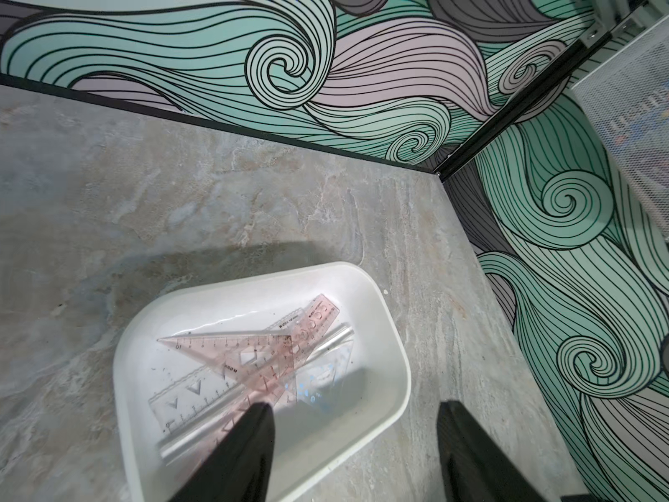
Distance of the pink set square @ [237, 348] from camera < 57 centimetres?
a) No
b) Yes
b
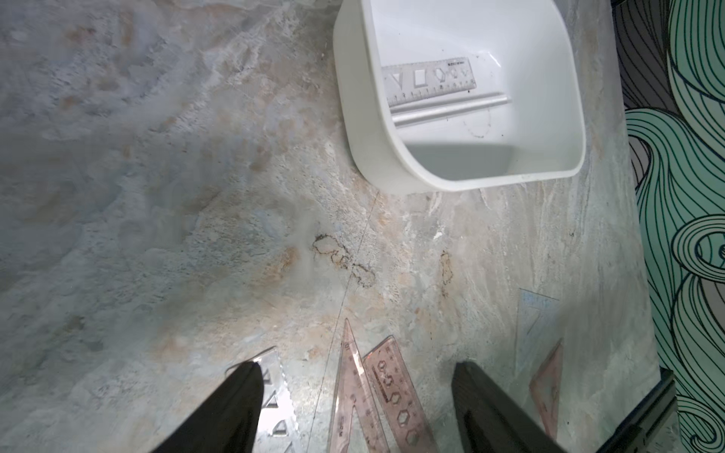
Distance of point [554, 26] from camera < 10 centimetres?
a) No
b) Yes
a
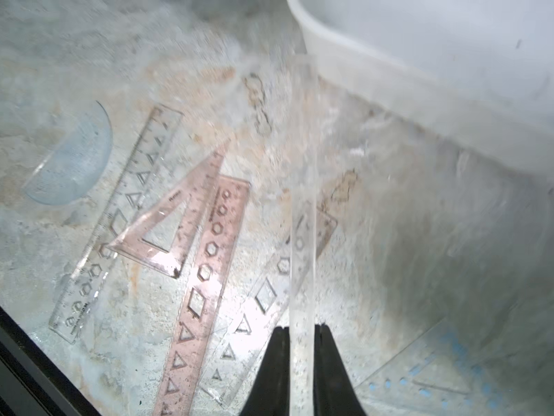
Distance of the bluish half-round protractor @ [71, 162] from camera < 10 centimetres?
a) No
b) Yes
a
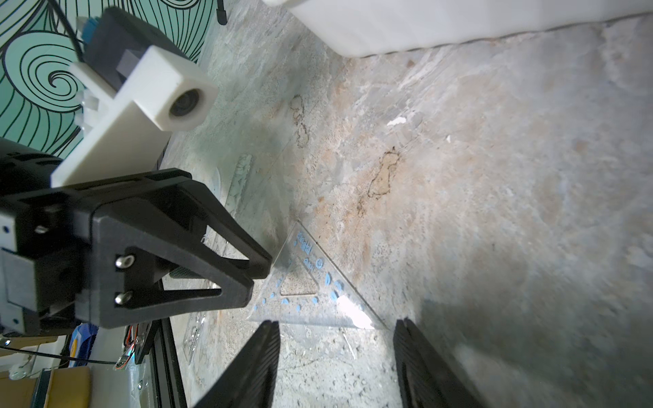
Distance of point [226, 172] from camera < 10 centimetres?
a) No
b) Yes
a
